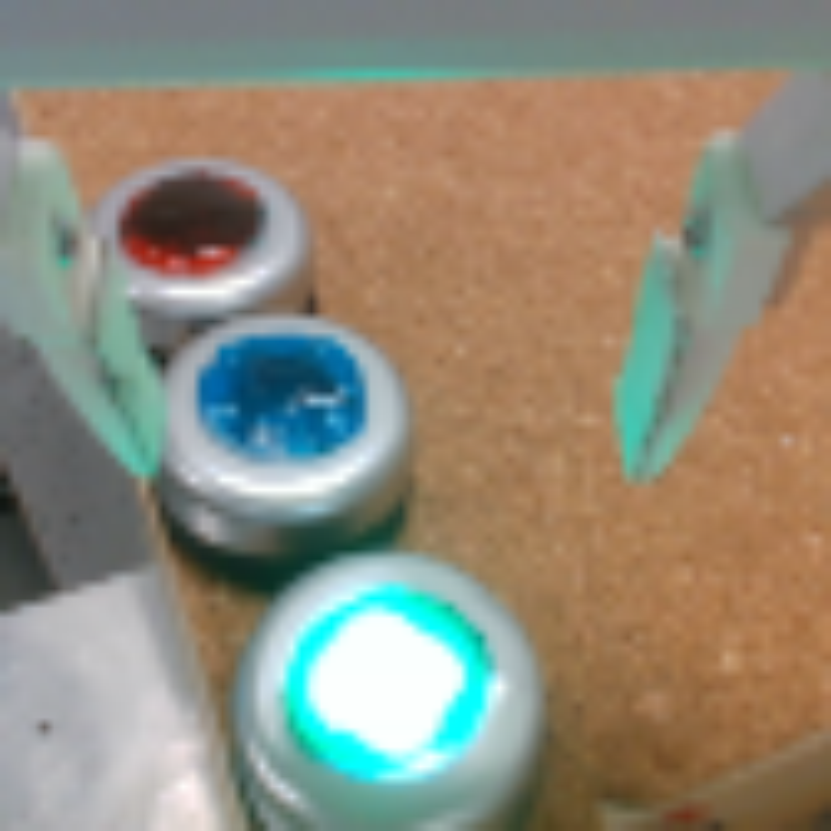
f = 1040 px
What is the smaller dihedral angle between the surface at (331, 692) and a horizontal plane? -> 1 deg
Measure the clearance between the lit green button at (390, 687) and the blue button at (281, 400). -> 1.5 in
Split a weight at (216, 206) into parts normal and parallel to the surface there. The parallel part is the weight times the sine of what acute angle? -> 4 deg
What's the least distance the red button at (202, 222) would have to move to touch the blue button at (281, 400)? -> 1.3 in
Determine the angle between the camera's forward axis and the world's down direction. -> 40 deg
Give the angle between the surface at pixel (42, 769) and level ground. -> 2 deg
